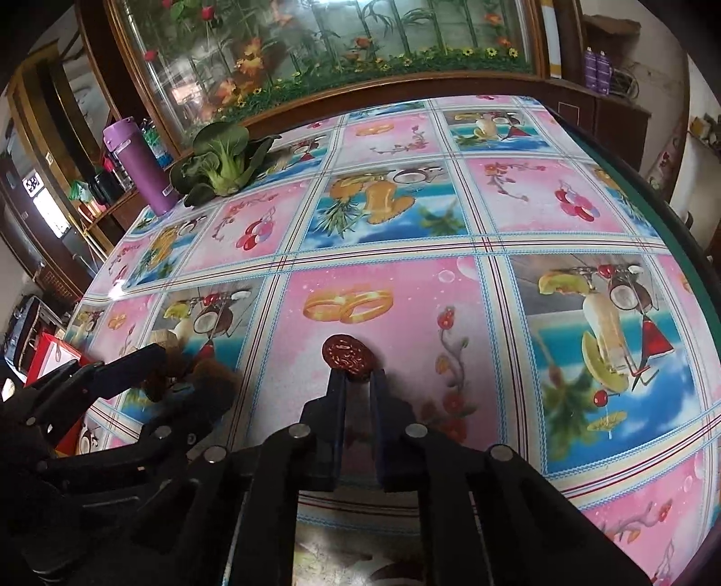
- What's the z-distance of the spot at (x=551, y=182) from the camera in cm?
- ~18.9 centimetres
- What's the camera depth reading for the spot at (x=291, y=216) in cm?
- ~23.9 centimetres
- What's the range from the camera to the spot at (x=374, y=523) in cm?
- ~8.8 centimetres
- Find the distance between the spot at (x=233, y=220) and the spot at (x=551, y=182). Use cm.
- ~32.5 centimetres
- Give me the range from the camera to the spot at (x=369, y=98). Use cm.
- ~86.0 centimetres
